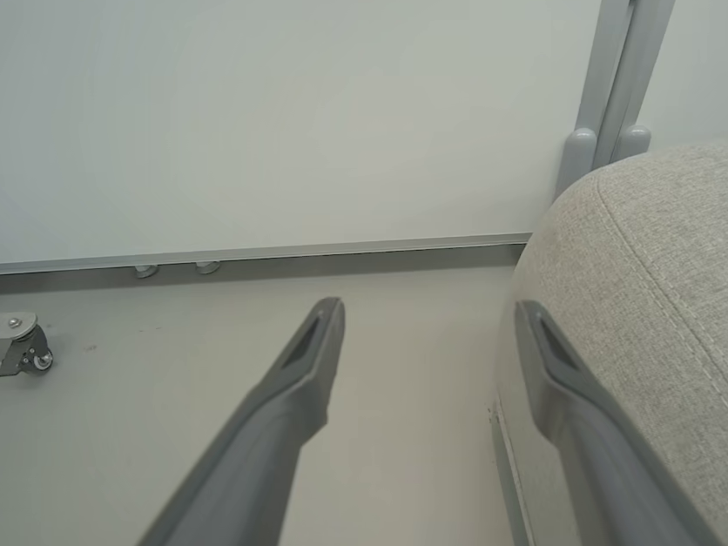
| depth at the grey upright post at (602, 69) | 430 millimetres |
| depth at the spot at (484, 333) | 545 millimetres |
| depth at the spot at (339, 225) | 580 millimetres |
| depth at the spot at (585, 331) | 202 millimetres |
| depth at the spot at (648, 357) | 166 millimetres |
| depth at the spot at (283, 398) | 84 millimetres |
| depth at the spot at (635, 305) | 181 millimetres |
